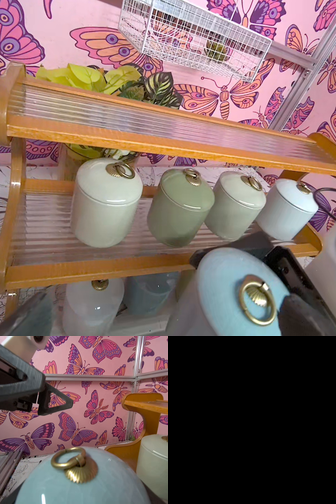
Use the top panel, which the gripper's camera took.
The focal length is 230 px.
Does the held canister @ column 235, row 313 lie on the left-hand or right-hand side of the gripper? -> Right
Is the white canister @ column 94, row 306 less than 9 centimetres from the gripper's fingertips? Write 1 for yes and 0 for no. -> 0
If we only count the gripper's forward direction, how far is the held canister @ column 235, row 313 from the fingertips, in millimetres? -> Approx. 31 millimetres
